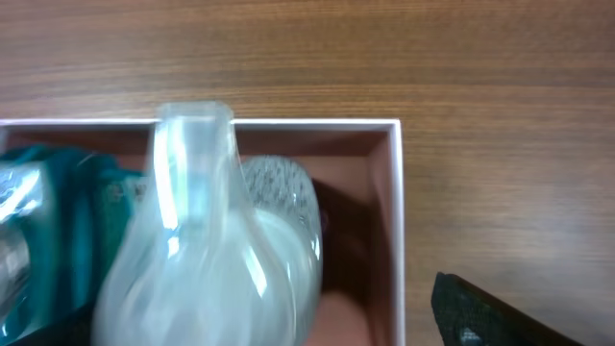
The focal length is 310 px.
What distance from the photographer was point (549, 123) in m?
0.217

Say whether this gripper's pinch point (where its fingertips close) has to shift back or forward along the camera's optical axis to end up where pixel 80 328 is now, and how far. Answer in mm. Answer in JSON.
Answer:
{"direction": "back", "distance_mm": 34}

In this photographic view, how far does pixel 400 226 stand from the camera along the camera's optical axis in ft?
0.418

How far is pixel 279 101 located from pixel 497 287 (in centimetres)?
19.8

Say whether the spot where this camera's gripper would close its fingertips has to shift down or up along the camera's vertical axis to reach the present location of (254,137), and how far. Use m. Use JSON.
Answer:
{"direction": "up", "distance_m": 0.052}

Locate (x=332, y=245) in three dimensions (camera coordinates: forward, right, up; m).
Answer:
(0.215, 0.020, -0.051)

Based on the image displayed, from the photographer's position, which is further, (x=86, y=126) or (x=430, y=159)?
(x=430, y=159)

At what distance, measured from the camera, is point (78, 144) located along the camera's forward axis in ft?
0.595

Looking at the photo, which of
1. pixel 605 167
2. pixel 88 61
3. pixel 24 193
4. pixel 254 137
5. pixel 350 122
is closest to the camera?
pixel 24 193

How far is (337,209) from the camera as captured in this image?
8.58 inches

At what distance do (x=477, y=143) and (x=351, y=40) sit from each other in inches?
4.61

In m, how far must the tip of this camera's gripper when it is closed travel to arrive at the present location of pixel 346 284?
0.128

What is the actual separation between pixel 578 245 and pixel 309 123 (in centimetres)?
20.9

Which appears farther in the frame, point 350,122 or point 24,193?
point 350,122

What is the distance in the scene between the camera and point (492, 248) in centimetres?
21.0

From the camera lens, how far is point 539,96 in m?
0.219

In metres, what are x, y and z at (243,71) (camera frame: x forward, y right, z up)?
(0.234, -0.046, 0.075)

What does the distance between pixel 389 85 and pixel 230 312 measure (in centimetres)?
19.7

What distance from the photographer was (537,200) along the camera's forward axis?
8.33 inches

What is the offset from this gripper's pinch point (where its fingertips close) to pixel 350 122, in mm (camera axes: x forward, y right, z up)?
(36, 19, 56)

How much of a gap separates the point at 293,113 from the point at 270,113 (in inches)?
0.67

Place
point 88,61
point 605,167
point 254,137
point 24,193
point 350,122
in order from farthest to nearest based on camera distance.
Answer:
1. point 88,61
2. point 605,167
3. point 254,137
4. point 350,122
5. point 24,193

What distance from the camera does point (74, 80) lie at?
0.241 metres

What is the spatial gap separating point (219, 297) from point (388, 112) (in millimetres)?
184

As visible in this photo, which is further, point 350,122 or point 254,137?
point 254,137

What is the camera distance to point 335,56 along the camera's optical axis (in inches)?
9.09

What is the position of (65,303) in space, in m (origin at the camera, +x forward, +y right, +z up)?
(0.094, -0.073, -0.040)
